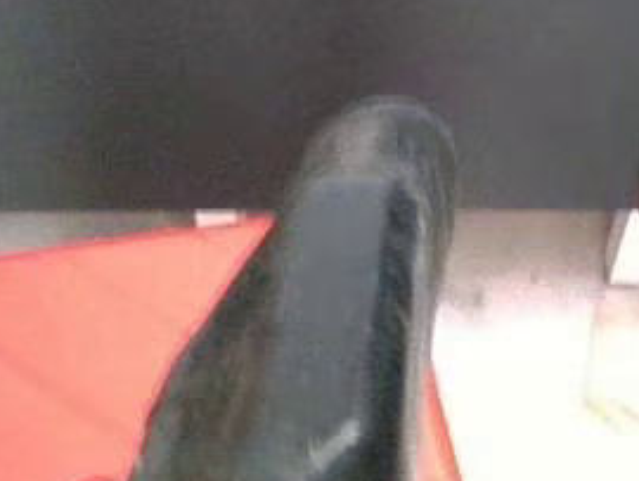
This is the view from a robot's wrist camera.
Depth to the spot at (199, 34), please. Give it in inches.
24.0 in
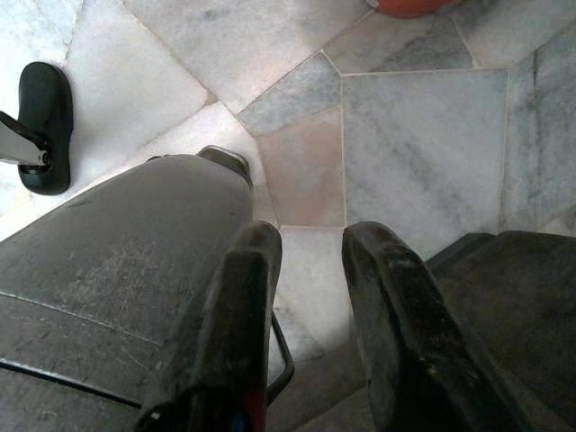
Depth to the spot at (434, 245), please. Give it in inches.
26.1 in
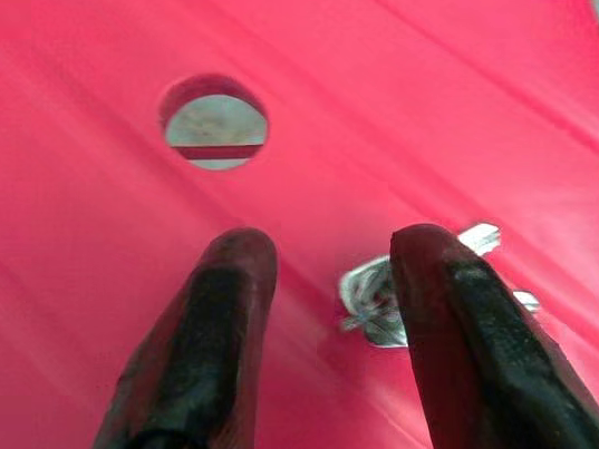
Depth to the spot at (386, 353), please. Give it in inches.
4.2 in
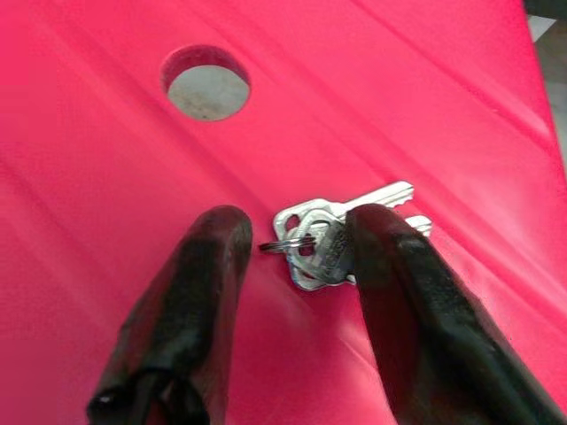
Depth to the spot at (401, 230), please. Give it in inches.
3.0 in
